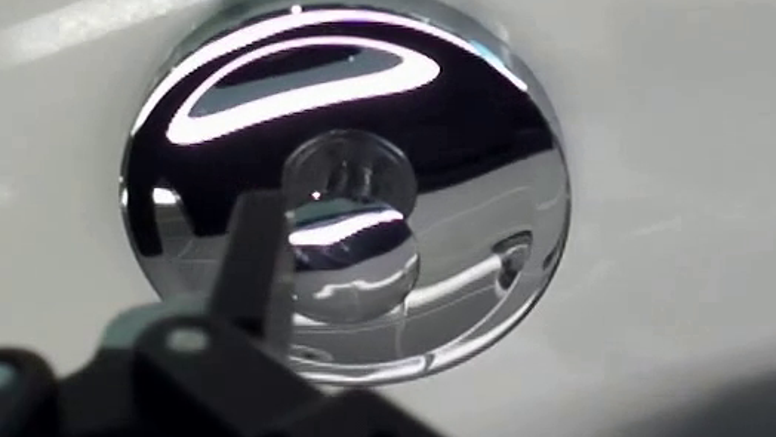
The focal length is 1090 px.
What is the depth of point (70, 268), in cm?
34.0
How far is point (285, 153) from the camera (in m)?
0.301
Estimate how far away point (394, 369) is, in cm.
32.9
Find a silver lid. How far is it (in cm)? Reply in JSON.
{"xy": [338, 97], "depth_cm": 29.4}
